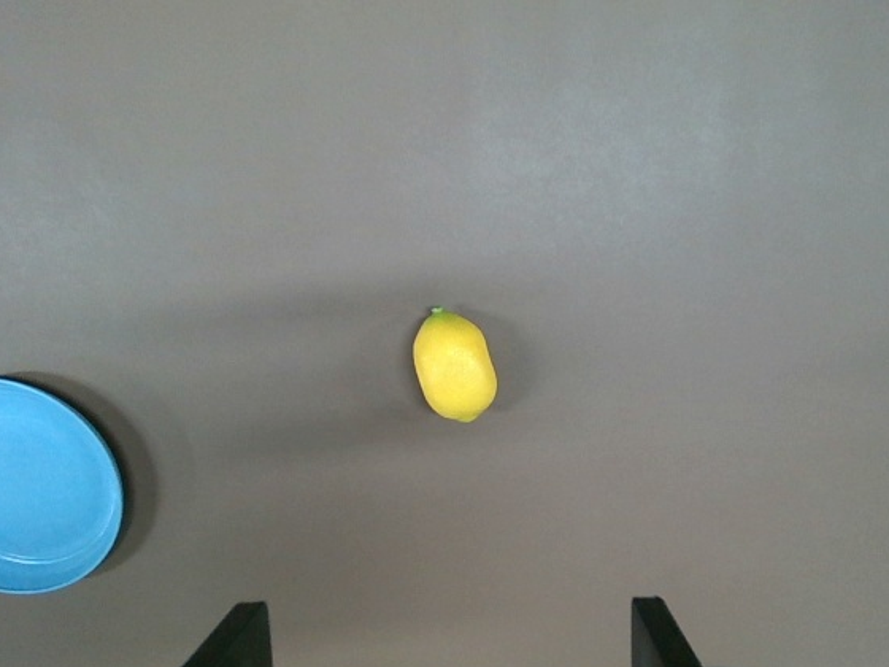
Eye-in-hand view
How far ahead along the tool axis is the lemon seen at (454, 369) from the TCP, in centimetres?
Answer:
30.5 centimetres from the fingertips.
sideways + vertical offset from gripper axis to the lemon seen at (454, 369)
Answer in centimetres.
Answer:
The gripper should go 1.5 centimetres left and 3.6 centimetres up.
